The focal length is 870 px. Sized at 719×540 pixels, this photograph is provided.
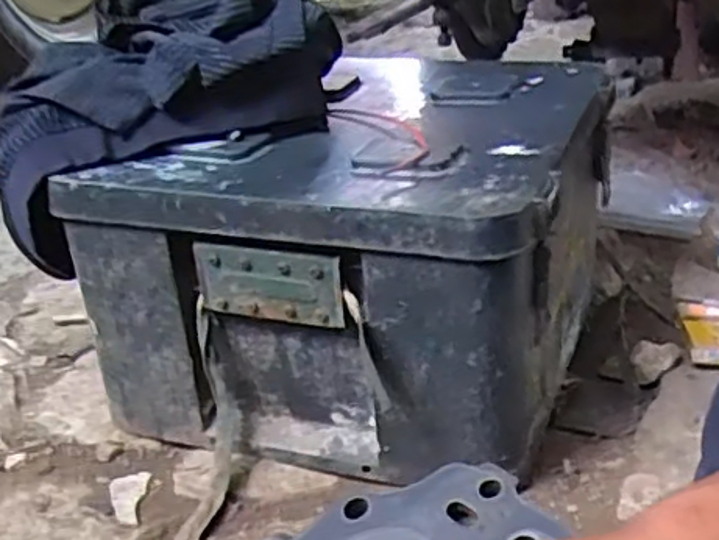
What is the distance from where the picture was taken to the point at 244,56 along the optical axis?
67.0 centimetres

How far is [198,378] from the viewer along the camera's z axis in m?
0.69

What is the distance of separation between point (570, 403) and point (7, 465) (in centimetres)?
47.0

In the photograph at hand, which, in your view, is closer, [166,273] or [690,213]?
[166,273]

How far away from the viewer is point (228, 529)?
626mm

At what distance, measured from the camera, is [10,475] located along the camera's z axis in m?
0.70

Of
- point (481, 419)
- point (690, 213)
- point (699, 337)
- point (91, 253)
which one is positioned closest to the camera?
point (481, 419)

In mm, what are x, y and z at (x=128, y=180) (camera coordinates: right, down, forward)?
(-160, -61, 627)

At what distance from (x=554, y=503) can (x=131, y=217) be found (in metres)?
0.36

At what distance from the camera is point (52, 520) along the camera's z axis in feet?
2.09

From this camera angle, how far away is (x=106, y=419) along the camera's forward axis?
2.476 ft

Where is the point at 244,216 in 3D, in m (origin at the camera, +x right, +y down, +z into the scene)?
(-0.075, -0.034, 0.583)

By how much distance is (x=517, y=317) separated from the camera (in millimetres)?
580

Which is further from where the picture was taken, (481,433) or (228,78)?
(228,78)

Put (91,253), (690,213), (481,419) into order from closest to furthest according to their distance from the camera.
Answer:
(481,419) → (91,253) → (690,213)

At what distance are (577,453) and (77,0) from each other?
1316mm

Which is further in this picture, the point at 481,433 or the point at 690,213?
the point at 690,213

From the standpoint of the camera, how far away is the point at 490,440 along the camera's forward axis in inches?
23.71

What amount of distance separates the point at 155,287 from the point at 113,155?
0.335 feet

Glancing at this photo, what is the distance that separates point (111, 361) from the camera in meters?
0.70

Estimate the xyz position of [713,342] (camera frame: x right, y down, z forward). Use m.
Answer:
(0.309, 0.064, 0.747)

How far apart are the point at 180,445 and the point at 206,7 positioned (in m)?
0.38

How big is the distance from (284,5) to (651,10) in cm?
48.7
